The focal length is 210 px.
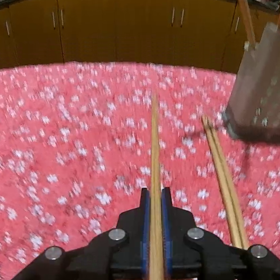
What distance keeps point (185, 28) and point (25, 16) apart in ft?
3.558

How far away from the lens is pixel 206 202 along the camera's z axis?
0.179 m

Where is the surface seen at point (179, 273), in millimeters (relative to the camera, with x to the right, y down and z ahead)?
(13, 49, 63)

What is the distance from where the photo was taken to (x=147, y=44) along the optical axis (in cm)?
126.7

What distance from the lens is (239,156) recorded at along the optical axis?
0.218 metres

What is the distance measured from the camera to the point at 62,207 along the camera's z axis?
0.556 ft

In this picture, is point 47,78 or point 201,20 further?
point 201,20

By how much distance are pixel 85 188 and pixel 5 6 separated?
152.3cm

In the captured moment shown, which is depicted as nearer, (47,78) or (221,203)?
(221,203)

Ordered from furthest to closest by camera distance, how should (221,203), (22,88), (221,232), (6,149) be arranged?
1. (22,88)
2. (6,149)
3. (221,203)
4. (221,232)

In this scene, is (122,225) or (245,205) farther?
(245,205)

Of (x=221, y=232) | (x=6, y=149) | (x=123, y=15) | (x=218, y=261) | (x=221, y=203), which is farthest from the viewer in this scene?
(x=123, y=15)

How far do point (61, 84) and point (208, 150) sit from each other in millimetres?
244

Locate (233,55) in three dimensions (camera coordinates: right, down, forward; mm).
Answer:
(672, -627, 1299)

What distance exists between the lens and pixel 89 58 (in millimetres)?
1327

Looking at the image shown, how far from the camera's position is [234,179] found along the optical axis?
19.7 cm

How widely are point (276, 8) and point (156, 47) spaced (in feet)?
3.058

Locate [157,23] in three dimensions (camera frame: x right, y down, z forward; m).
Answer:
(0.099, -0.747, 1.162)

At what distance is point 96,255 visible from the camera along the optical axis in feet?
0.215

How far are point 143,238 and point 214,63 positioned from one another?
1514 millimetres

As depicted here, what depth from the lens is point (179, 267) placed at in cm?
6.3

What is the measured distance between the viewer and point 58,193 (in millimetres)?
179
